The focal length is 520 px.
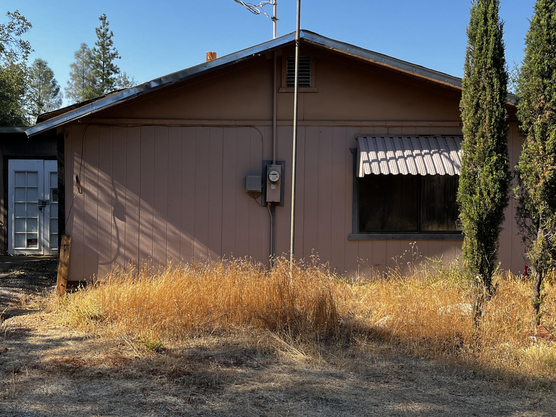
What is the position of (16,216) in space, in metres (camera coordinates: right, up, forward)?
(-5.44, -0.17, 10.46)

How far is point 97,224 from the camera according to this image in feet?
23.1

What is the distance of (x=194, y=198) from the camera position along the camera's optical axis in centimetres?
717

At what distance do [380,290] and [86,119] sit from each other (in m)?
4.46

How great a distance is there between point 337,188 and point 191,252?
2234 millimetres

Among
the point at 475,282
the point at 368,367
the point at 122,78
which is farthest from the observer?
the point at 122,78

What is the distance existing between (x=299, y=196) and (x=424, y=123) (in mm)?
2031

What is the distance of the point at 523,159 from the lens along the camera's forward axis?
17.9 feet

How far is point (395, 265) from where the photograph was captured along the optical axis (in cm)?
741

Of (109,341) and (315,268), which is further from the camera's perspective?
(315,268)

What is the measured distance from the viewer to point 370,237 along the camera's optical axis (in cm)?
733

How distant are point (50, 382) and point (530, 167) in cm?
484

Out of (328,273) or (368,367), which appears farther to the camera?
(328,273)

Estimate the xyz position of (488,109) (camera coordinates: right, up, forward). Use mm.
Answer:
(2164, 1033, 5501)

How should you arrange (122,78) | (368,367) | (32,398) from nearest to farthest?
(32,398) → (368,367) → (122,78)

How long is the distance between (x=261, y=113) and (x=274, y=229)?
64.4 inches

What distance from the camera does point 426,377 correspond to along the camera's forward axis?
14.3 feet

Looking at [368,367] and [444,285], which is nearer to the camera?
[368,367]

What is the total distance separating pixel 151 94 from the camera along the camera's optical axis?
6.93m

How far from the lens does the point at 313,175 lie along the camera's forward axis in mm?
7297

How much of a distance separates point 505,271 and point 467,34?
338 centimetres

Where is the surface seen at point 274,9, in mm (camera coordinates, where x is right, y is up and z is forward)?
(-83, 4284, 11043)

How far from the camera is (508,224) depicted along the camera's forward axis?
7.42 meters
